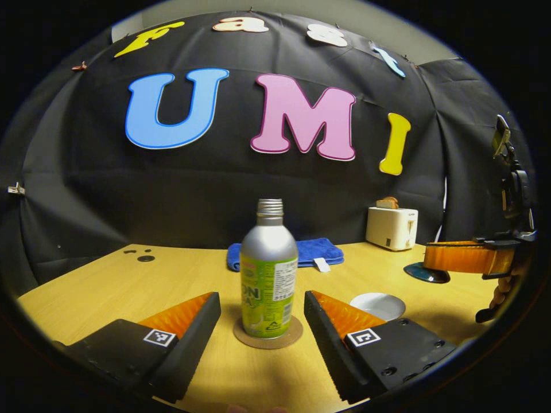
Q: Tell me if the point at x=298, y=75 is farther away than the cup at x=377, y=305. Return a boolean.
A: true
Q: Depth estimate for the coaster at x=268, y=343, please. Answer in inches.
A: 6.9
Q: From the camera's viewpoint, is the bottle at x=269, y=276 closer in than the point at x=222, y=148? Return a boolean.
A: true
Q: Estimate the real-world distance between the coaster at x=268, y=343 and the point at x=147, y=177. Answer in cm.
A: 53.7
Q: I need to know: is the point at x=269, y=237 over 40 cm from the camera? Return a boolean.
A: false
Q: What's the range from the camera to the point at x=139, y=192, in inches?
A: 17.1
